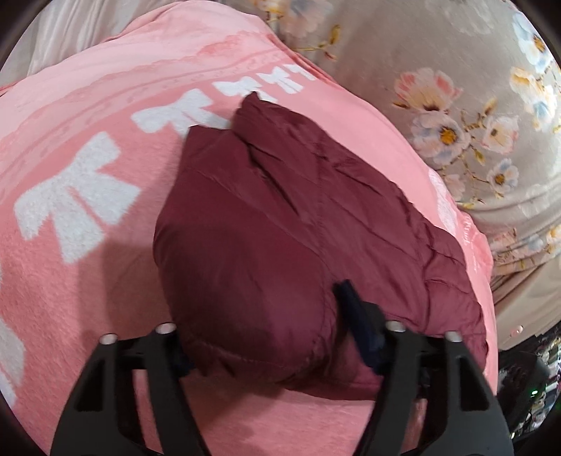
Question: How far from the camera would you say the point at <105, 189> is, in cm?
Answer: 12.3 cm.

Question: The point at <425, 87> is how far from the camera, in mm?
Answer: 409 mm.

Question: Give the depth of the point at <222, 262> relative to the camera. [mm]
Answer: 92 mm.

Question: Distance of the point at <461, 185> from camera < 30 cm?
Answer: Nope.

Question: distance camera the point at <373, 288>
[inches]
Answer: 6.0 in.

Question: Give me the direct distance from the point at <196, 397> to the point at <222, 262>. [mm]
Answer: 88 mm.

